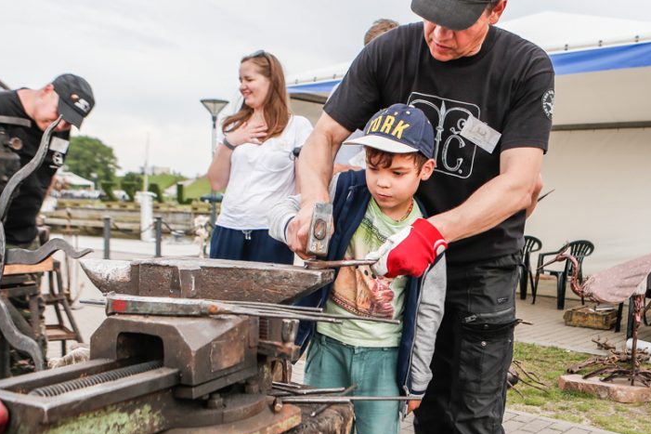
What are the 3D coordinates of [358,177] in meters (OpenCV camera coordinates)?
(0.11, -0.13, 2.18)

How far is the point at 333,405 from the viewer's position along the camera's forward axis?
1.53m

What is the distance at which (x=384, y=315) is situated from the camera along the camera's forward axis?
207 centimetres

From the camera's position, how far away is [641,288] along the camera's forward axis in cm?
478

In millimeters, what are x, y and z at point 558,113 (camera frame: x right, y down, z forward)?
(3266, -1446, 9298)

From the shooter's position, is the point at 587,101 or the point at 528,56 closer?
the point at 528,56

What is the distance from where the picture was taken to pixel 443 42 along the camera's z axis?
1.96 m

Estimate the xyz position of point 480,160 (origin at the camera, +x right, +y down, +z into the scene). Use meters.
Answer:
(0.48, -0.18, 2.08)

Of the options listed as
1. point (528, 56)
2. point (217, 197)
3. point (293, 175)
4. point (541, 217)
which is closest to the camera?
point (528, 56)

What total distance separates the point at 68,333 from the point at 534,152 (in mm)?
3754

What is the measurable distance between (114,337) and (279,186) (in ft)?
7.31

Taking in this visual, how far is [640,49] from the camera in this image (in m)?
5.37

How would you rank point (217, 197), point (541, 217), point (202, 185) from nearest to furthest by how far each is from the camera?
point (541, 217)
point (217, 197)
point (202, 185)

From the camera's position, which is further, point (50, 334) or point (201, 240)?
point (201, 240)

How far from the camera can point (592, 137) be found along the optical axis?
967 centimetres

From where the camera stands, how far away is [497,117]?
2041mm

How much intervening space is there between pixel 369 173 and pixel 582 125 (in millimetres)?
8514

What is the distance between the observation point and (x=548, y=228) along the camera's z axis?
33.4 ft

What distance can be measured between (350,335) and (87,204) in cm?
2894

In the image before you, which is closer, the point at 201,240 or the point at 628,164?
the point at 628,164

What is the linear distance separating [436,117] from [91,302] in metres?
1.14

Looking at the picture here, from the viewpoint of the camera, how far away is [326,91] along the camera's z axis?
7.48 meters

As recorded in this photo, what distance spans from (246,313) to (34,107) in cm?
239
